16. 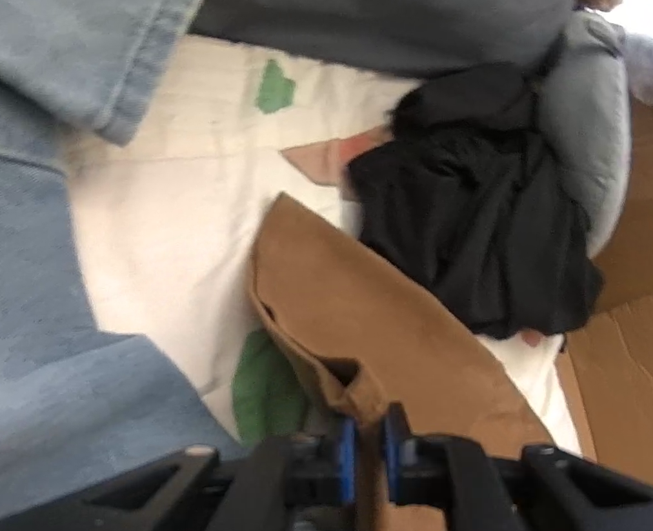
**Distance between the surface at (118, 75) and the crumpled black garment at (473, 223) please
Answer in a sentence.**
The distance of the surface at (118, 75) from the crumpled black garment at (473, 223) is about 263 mm.

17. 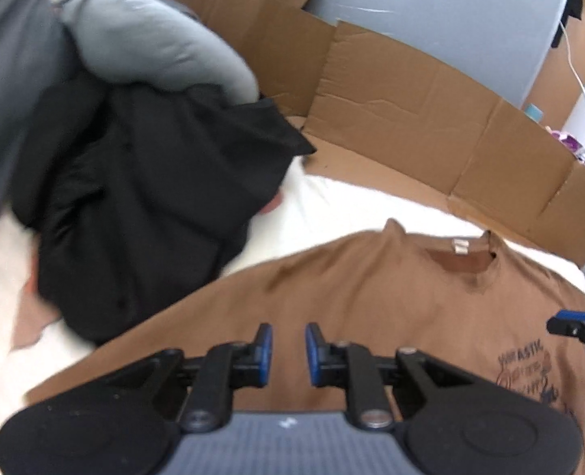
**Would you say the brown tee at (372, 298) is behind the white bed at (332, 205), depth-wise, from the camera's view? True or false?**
false

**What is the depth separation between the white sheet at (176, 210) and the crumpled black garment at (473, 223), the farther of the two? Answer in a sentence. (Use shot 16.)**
The crumpled black garment at (473, 223) is farther from the camera than the white sheet at (176, 210) by 108 mm.

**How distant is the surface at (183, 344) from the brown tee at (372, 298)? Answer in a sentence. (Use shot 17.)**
Measured point to point, the brown tee at (372, 298) and the surface at (183, 344) are 169 mm apart.

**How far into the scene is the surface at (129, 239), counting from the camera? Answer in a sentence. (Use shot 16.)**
The z-distance from the camera to the surface at (129, 239) is 212 mm.

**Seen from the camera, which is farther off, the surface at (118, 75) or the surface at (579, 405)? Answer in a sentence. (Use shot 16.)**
Measured from the camera, the farther of the surface at (118, 75) and the surface at (579, 405) is the surface at (579, 405).

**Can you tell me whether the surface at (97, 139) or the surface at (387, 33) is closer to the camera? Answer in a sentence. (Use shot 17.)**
Checking the surface at (97, 139) against the surface at (387, 33), the one with less depth is the surface at (97, 139).

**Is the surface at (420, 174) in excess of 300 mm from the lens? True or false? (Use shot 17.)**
true

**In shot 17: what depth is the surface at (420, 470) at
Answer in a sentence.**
The z-distance from the camera to the surface at (420, 470) is 39 mm.

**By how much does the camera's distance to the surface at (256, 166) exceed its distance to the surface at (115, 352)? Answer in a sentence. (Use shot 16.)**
Relative to the camera, the surface at (256, 166) is deeper than the surface at (115, 352) by 138 mm.

